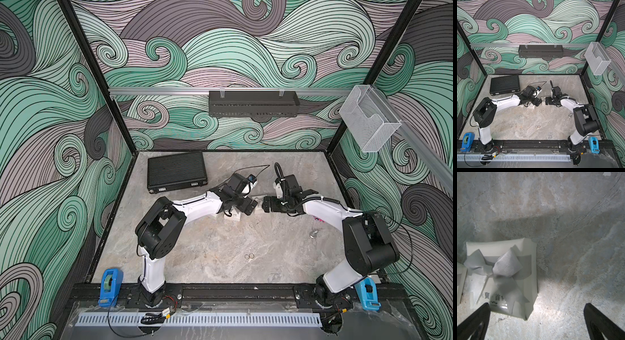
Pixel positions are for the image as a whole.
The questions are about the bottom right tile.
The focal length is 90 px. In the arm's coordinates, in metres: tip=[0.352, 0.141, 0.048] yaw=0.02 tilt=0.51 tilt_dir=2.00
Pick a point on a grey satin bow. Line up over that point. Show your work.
Grey satin bow: at (507, 265)
Spot straight below the gripper: (543, 290)
Offset right in the image ≈ -0.024 m
Offset up in the image ≈ 0.040 m
Image right, in the arm's axes = (cos(yaw), sin(yaw)) = (cos(0.02), sin(0.02)) = (1.000, 0.020)
Image up, in the arm's axes = (-sin(yaw), cos(yaw)) = (-0.020, 1.000)
Move = offset right * image right + offset up * image up = -0.024 * (1.000, 0.020) + 0.040 * (-0.020, 1.000) = (-0.025, 0.040) m
Goal = tip + move = (0.352, 0.141) + (-0.025, 0.040) = (0.327, 0.181) m
Distance to move = sqrt((-0.025)^2 + 0.040^2) = 0.047 m
Already lined up (within 0.02 m)? 0.047 >= 0.02, so no
